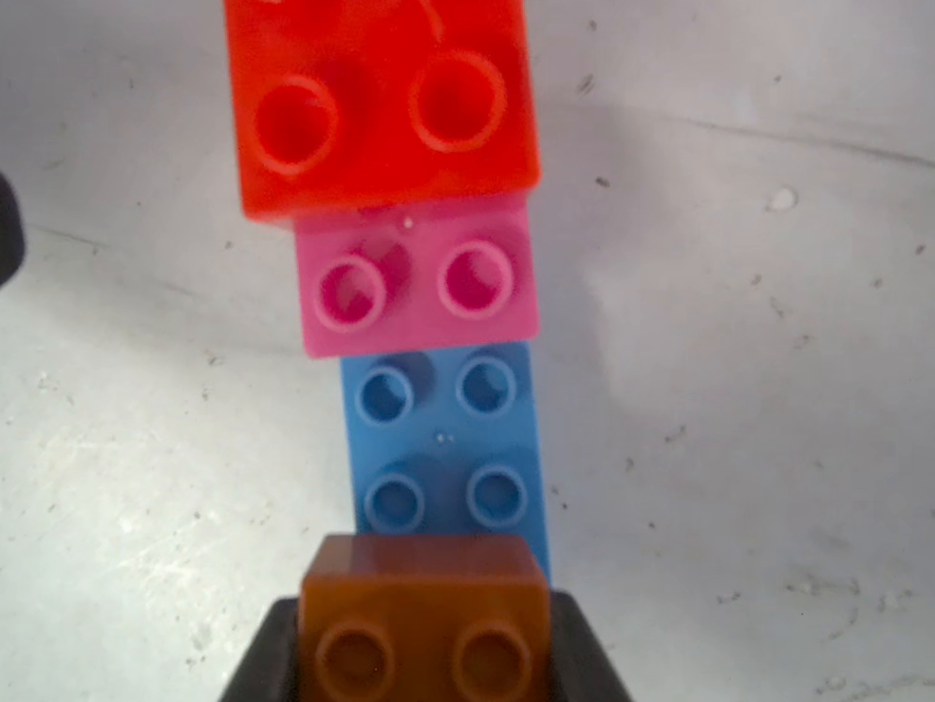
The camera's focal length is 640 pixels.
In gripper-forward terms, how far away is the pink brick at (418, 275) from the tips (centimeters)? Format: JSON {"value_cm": 1.2}
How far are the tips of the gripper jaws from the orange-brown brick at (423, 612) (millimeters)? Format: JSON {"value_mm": 21}
